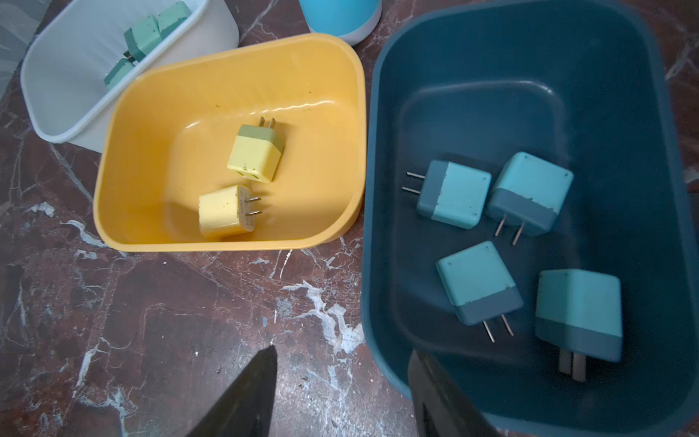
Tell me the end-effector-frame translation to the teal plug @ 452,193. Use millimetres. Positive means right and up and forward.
83, 21, 113

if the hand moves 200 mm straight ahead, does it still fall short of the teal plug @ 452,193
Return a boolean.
false

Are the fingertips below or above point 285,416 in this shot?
above

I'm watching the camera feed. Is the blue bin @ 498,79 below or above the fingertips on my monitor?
above

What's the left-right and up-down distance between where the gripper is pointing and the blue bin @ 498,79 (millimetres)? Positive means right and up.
137, 95

